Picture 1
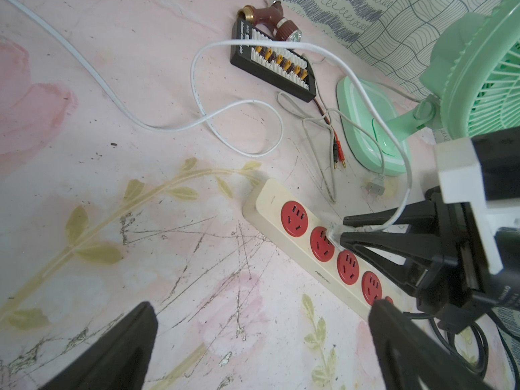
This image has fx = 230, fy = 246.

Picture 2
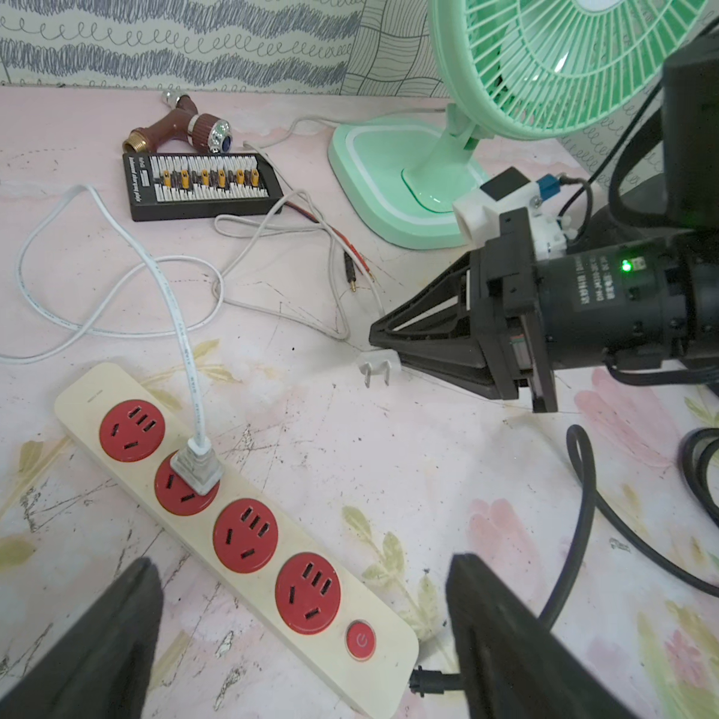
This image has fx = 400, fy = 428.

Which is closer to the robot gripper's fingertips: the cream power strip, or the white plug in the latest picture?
white plug
